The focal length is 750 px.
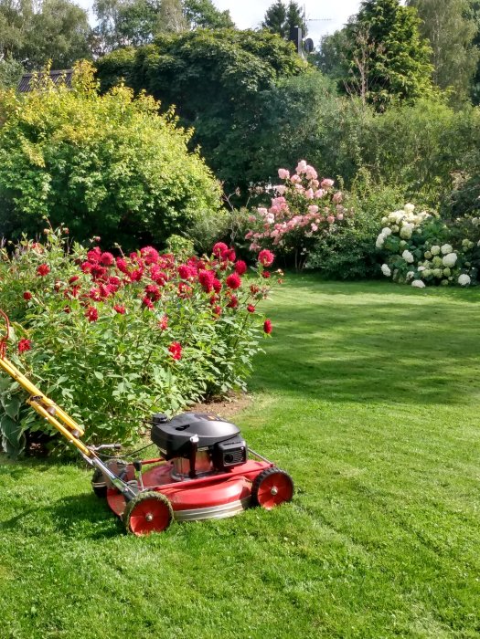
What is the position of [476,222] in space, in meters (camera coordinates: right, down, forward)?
(4.17, -1.72, 13.16)

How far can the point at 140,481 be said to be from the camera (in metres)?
3.60

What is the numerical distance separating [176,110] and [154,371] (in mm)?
25959

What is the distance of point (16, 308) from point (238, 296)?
1.73m

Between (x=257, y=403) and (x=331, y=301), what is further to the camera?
(x=331, y=301)

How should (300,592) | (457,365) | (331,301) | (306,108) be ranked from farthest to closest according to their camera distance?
(306,108) > (331,301) > (457,365) > (300,592)

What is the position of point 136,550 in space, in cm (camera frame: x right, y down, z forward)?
(-46, 103, 332)

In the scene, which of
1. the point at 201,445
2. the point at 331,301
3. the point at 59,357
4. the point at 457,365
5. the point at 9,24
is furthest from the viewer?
the point at 9,24

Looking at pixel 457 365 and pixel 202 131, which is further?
pixel 202 131

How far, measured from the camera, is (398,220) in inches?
564

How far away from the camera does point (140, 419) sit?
15.0 feet

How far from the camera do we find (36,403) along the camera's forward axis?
3551mm

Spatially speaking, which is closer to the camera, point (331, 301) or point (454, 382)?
point (454, 382)

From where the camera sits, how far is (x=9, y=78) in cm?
3500

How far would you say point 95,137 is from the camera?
16.2 metres

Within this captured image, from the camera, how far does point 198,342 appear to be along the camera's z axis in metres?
5.11

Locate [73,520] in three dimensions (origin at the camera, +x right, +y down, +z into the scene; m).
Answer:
(-0.81, 0.98, 3.64)

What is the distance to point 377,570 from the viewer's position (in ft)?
10.2

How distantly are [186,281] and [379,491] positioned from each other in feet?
7.27

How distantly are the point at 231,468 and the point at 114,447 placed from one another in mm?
695

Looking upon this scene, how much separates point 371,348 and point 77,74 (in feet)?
46.9

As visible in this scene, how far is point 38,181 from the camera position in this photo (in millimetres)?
15508

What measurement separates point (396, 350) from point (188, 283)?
10.4 feet
